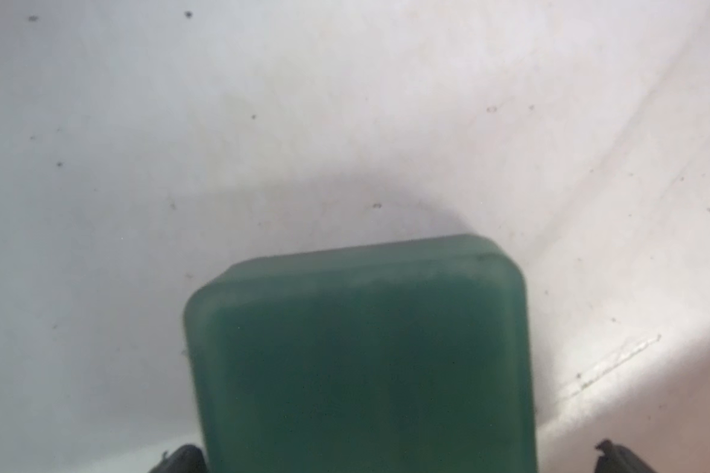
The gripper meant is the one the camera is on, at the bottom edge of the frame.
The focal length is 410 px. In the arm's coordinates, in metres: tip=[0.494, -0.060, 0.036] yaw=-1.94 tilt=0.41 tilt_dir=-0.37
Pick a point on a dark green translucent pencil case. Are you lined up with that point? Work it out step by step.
Dark green translucent pencil case: pixel (367, 384)
Spot straight below the gripper: (410, 468)
Offset right in the image ~ -0.008 m
Offset up in the image ~ 0.025 m
Image right, in the arm's axes = (cos(yaw), sin(yaw)) = (cos(-1.94), sin(-1.94)) = (-0.361, -0.933)
Image up, in the arm's axes = (-sin(yaw), cos(yaw)) = (0.933, -0.361)
Move = offset right * image right + offset up * image up = -0.008 * (-0.361, -0.933) + 0.025 * (0.933, -0.361) = (0.026, -0.002) m
New position = tip + move = (0.494, -0.060) + (0.026, -0.002) = (0.520, -0.062) m
Length of the move = sqrt(0.026**2 + (-0.002)**2) = 0.026 m
Lined up (within 0.02 m)? 0.026 >= 0.02, so no
